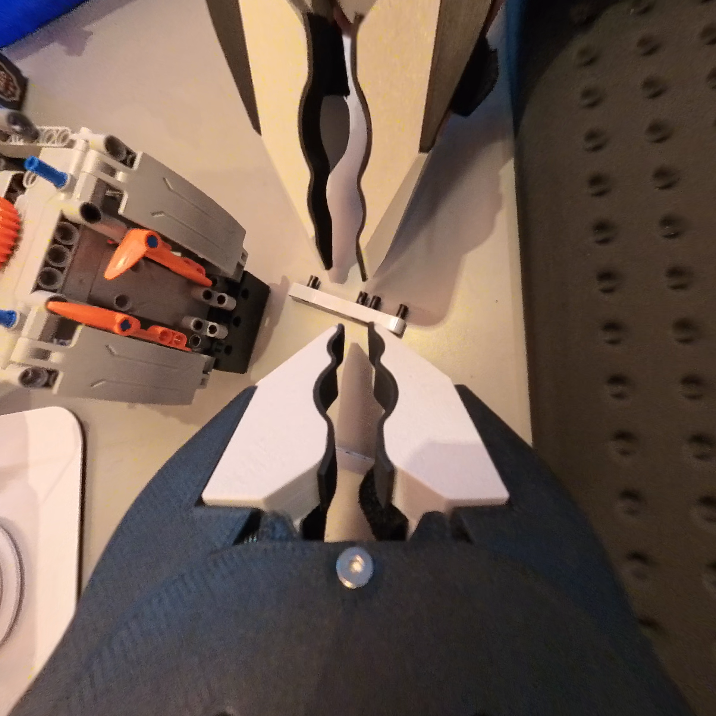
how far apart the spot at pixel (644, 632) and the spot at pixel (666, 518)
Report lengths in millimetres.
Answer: 40 millimetres.
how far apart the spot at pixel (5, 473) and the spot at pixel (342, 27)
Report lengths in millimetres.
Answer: 339 millimetres.
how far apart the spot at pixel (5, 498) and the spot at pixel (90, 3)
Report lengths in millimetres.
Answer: 428 millimetres.
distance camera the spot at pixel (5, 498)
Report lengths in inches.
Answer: 8 inches.
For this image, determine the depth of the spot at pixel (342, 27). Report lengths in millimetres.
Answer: 122 millimetres.
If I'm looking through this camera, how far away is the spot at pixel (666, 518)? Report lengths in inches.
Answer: 4 inches.
